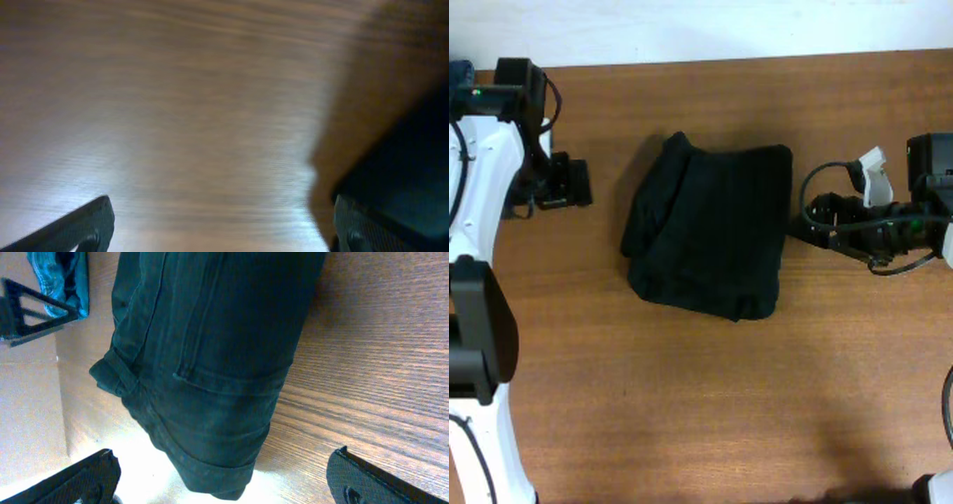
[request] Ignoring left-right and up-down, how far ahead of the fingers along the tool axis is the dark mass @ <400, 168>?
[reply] 8.0 cm
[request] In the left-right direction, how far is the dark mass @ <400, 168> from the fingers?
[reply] 14.4 cm right
